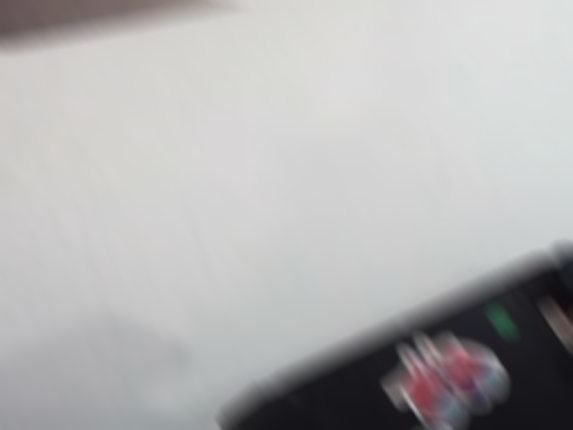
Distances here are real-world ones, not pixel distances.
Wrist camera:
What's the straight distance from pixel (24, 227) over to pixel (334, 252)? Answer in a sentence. It comes to 134 mm.
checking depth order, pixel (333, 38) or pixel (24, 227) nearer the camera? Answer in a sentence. Pixel (24, 227) is in front.
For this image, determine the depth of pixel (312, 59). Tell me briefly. Close to 413 mm.
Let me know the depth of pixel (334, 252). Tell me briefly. Approximately 365 mm.
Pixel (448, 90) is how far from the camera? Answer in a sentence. I'd estimate 426 mm.
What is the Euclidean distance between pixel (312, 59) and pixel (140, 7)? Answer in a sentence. It comes to 921 mm.
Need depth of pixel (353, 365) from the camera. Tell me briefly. Roughly 308 mm from the viewpoint.
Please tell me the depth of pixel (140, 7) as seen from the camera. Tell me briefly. Around 1266 mm.
